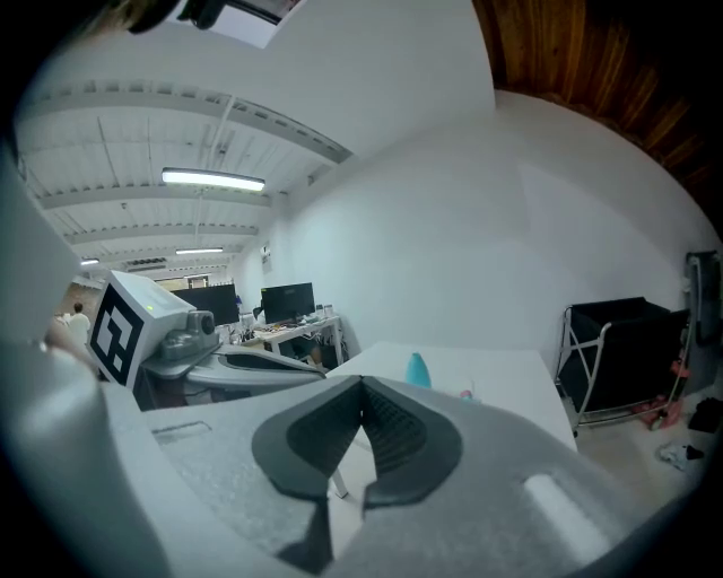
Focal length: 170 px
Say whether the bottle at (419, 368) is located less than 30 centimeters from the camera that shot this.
No
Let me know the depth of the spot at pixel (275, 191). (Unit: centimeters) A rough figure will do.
255 centimeters
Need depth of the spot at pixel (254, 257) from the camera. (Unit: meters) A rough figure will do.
3.74 meters
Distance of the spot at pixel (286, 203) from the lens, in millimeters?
2689 millimeters
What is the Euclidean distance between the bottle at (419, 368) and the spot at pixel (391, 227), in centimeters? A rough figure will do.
145 centimeters
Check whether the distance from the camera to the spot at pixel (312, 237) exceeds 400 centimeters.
No
